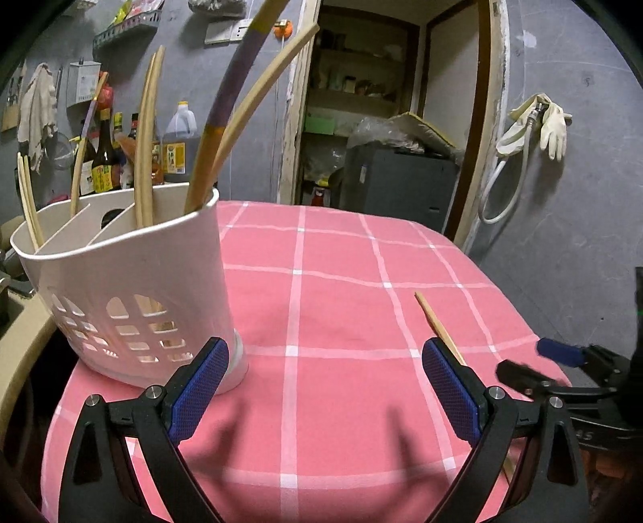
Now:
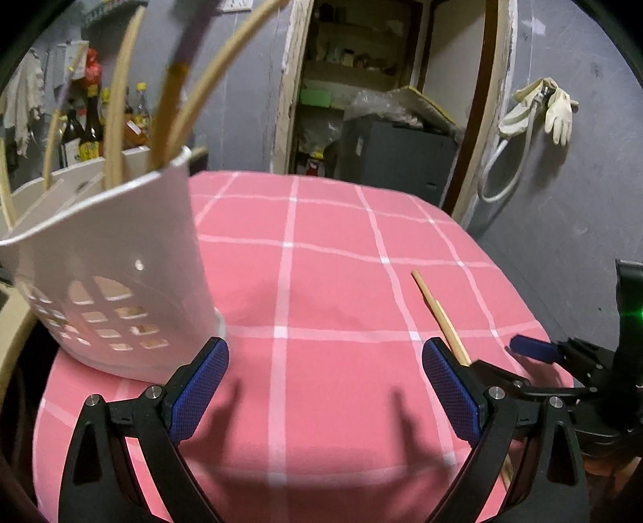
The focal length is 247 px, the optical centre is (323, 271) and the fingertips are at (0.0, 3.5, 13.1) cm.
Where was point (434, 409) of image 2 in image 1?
[433, 420]
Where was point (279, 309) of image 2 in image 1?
[290, 330]
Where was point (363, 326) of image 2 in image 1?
[366, 345]
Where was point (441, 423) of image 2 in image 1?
[440, 432]
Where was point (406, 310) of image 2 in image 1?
[407, 330]
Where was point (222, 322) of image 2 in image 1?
[240, 341]
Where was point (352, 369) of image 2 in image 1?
[356, 385]
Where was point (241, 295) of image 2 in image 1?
[255, 318]
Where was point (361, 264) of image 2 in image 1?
[365, 289]
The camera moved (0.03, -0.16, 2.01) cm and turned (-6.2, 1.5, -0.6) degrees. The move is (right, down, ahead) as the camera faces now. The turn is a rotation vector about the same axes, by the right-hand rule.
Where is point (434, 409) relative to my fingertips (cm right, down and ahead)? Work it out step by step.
In image 1: (433, 420)
Lens distortion: too large to triangulate
Depth: about 13.9 cm
Right of the camera: about 7.7 cm
Down from the camera: about 9.5 cm
Offset = (right, down, depth) - fingertips = (7.7, 9.5, 13.9) - (0.0, 3.5, 13.1) = (7.7, 6.0, 0.8) cm
If I closed now, would that point be between the fingertips? no
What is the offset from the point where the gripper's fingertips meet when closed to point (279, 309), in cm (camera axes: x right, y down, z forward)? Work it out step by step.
In image 1: (290, 330)
Lens distortion: small
Without the rotation = (290, 330) rotated by (6.2, -1.5, 0.6) degrees = (284, 302)
Parallax in y = 302 - 309 = -7 px, too small to triangulate
Depth: about 18.7 cm
Right of the camera = (x - centre x) * depth / focal length = (279 - 323) * 18.7 / 247 = -3.3 cm
Down from the camera = (y - centre y) * depth / focal length = (309 - 271) * 18.7 / 247 = 2.9 cm
Offset = (right, down, depth) - fingertips = (-3.3, 2.9, 18.7) - (0.0, 3.5, 13.1) = (-3.3, -0.6, 5.6) cm
If I closed now, would that point be between the fingertips? no
